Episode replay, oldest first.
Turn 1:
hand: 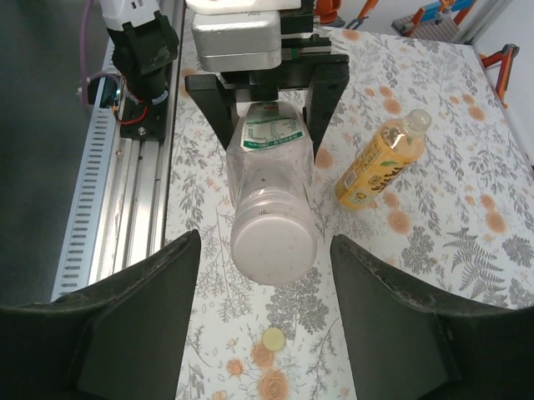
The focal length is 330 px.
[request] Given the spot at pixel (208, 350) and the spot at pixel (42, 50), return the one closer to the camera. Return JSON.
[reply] {"answer": "spot at pixel (208, 350)"}
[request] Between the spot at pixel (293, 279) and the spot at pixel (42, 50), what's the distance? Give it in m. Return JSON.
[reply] {"answer_m": 0.670}
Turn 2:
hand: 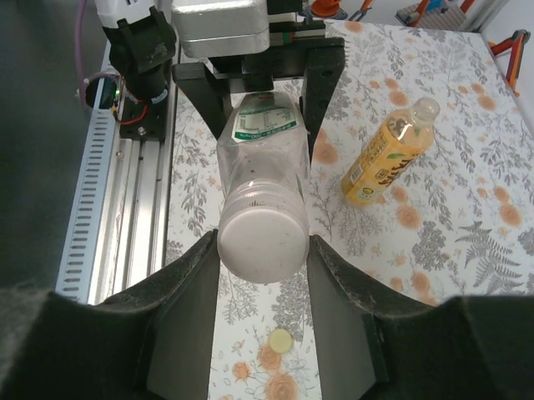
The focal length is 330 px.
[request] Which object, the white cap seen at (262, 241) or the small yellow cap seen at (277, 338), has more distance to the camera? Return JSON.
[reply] {"answer": "small yellow cap"}
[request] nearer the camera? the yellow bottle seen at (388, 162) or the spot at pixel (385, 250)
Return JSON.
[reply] {"answer": "yellow bottle seen at (388, 162)"}
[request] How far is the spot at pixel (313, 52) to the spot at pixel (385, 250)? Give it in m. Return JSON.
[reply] {"answer_m": 0.382}
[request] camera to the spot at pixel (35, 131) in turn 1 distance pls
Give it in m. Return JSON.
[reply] {"answer_m": 0.510}
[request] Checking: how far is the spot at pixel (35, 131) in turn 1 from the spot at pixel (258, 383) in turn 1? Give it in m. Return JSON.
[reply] {"answer_m": 0.499}
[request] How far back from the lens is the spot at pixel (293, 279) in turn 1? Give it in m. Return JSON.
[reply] {"answer_m": 0.153}
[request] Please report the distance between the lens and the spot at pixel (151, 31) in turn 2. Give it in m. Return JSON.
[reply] {"answer_m": 0.446}
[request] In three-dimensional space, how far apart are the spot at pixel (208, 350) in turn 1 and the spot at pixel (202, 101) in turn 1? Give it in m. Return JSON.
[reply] {"answer_m": 0.326}
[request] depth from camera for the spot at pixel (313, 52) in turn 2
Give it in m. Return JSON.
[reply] {"answer_m": 0.196}
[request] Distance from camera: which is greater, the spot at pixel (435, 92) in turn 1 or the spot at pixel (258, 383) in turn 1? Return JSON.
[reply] {"answer": "spot at pixel (435, 92) in turn 1"}
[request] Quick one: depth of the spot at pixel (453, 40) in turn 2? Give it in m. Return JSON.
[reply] {"answer_m": 0.771}
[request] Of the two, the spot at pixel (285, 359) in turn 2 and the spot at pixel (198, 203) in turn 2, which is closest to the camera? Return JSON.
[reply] {"answer": "spot at pixel (285, 359) in turn 2"}
